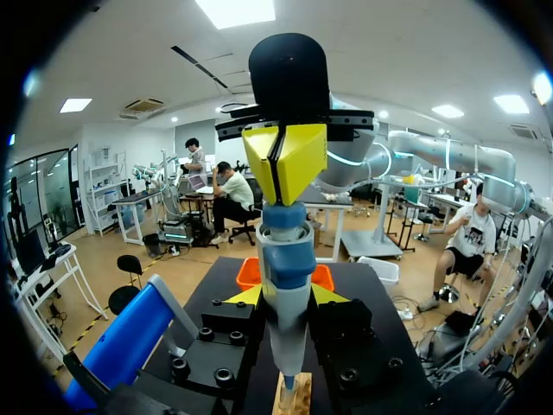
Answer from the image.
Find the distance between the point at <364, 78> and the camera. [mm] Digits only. 2161
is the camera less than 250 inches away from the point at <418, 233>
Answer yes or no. yes
